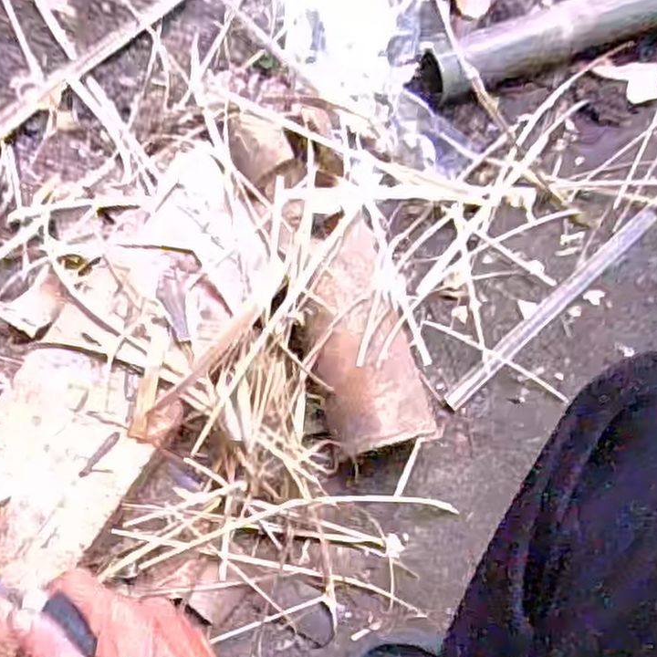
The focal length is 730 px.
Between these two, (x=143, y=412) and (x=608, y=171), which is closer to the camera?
(x=143, y=412)

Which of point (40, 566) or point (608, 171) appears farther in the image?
point (608, 171)

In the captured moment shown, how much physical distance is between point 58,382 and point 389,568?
0.30m

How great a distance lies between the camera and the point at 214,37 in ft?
2.25

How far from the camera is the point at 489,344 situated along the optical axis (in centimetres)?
65.1

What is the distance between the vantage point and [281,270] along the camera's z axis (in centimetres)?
58.2

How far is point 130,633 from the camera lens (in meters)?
0.38

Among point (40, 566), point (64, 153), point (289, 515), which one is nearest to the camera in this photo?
point (40, 566)

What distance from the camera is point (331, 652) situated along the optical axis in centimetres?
57.3

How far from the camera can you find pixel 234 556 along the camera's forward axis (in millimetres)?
570

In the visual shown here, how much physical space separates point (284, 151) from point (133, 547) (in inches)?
13.24

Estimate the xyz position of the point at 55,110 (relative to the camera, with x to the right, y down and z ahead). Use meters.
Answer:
(-0.231, -0.178, 0.657)

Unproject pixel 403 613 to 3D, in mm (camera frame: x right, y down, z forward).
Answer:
(64, 241, 588)

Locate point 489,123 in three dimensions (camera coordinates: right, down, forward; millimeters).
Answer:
(145, -179, 709)

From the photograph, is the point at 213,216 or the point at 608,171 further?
the point at 608,171

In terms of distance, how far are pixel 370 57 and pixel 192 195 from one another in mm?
219

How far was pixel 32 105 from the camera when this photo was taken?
65.6cm

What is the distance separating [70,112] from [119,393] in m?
0.26

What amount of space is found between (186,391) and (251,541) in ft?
0.47

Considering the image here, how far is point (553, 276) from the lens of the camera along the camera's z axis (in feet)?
2.23

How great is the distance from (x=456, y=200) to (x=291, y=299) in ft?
0.64

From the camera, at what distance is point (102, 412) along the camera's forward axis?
21.51 inches

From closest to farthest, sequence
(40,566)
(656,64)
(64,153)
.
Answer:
1. (40,566)
2. (64,153)
3. (656,64)
